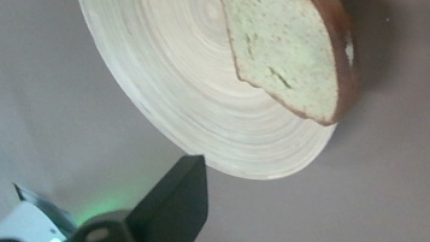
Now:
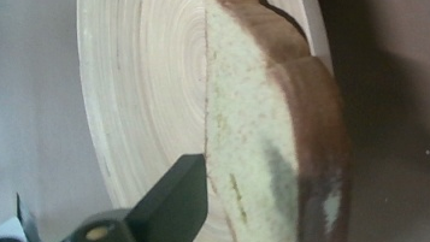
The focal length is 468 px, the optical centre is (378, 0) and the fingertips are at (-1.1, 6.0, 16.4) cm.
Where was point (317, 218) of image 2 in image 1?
[344, 58]
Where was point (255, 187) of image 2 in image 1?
[295, 62]
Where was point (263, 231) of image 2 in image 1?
[308, 83]
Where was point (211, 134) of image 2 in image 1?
[240, 51]
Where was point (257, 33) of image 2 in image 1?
out of view
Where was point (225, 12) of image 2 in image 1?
out of view
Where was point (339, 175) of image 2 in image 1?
[349, 34]
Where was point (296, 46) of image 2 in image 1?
out of view
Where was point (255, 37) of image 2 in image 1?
out of view
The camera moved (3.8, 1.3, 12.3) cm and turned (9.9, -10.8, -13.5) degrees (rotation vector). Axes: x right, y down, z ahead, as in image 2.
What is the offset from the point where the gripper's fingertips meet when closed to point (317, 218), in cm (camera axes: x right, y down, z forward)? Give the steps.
In image 1: (344, 58)
Lens distortion: small
With the camera's turn undone = (344, 58) rotated by (-9.9, 10.8, 13.5) degrees = (409, 143)
Disparity in x = 409 - 317 = 92 px
Pixels from centre = 409 - 378 = 31 px
Depth = (focal length * move right - pixels from centre * move ahead) / disparity = (468 * 3.8 - 31 * 12.3) / 92 = (1778.4 - 381.3) / 92 = 1397.1 / 92 = 15.2 cm
Right of the camera = (x - centre x) * depth / focal length = (317 - 378) * 15.2 / 468 = -2.0 cm
Down from the camera = (y - centre y) * depth / focal length = (218 - 0) * 15.2 / 468 = 7.1 cm
Offset = (right, down, depth) - fingertips = (-2.0, 7.1, 15.2) - (-1.1, 6.0, 16.4) = (-0.9, 1.1, -1.2) cm
Between the fingers? maybe
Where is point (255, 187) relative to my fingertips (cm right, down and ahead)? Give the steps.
In image 1: (295, 62)
Lens distortion: small
With the camera's turn undone = (295, 62) rotated by (-9.9, 10.8, 13.5) degrees = (360, 133)
Disparity in x = 360 - 255 = 105 px
Pixels from centre = 360 - 378 = -18 px
Depth = (focal length * move right - pixels from centre * move ahead) / disparity = (468 * 3.8 - (-18) * 12.3) / 105 = (1778.4 - (-221.4)) / 105 = 1999.8 / 105 = 19.0 cm
Right of the camera = (x - centre x) * depth / focal length = (255 - 378) * 19.0 / 468 = -5.0 cm
Down from the camera = (y - centre y) * depth / focal length = (187 - 0) * 19.0 / 468 = 7.6 cm
Offset = (right, down, depth) - fingertips = (-5.0, 7.6, 19.0) - (-1.1, 6.0, 16.4) = (-3.9, 1.6, 2.6) cm
Between the fingers? no
